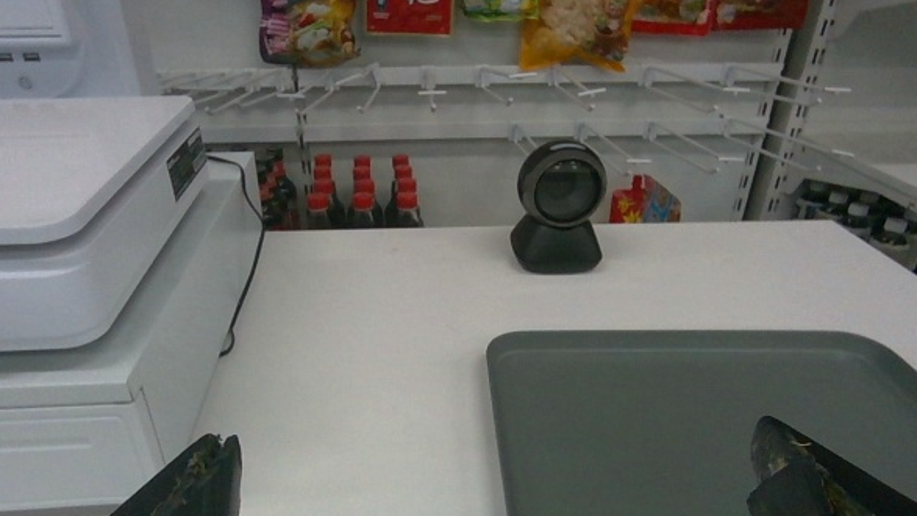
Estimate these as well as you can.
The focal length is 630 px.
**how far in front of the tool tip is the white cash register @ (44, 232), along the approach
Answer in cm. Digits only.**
20.9

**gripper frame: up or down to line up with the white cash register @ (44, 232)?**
down

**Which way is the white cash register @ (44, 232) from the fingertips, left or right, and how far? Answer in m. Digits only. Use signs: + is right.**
-0.198

